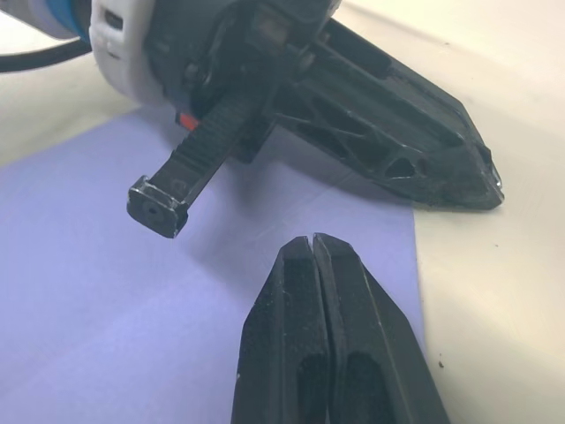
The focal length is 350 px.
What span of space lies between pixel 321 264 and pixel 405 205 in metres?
0.054

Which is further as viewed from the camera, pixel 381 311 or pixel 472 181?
pixel 472 181

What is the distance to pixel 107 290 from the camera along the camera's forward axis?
10.0cm

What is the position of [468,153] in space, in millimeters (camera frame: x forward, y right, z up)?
(98, 53, 16)

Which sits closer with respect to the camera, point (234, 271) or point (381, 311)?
point (381, 311)

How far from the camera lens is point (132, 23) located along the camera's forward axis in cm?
8.6

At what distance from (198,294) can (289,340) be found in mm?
47

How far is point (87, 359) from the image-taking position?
0.089 m

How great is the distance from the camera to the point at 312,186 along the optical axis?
0.121 m

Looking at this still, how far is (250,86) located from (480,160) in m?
0.071

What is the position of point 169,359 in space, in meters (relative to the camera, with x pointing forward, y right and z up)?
(0.090, -0.030, -0.039)

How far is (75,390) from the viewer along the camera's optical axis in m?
0.086

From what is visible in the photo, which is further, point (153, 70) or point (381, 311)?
point (153, 70)

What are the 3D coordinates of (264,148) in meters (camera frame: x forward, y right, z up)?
(0.128, -0.007, 0.022)

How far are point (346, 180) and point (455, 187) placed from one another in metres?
0.035

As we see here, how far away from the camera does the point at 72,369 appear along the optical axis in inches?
3.48

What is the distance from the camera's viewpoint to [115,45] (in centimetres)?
9.0

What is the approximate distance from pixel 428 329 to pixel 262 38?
0.088 m

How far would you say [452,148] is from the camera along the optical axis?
0.097 metres

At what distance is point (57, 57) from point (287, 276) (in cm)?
12.7

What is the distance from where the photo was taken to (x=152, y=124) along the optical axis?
0.139m
